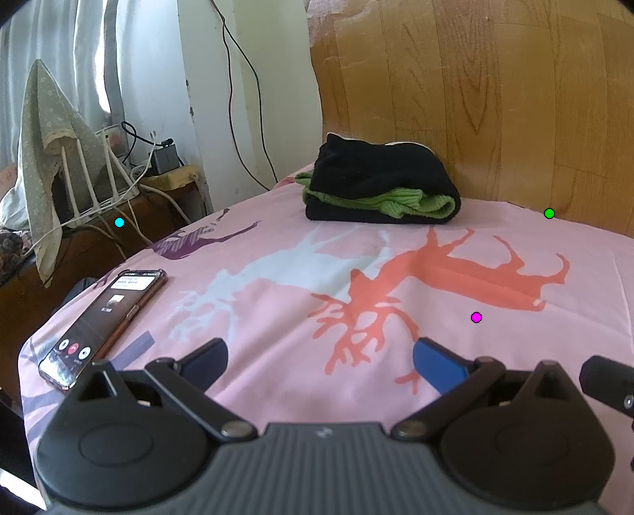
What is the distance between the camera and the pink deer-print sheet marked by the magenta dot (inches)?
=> Maybe 6.9 in.
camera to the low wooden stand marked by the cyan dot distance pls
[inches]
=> I'd estimate 19.2 in.
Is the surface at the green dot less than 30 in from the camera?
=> yes
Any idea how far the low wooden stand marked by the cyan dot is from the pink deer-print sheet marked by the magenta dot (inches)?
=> It comes to 24.5 in.
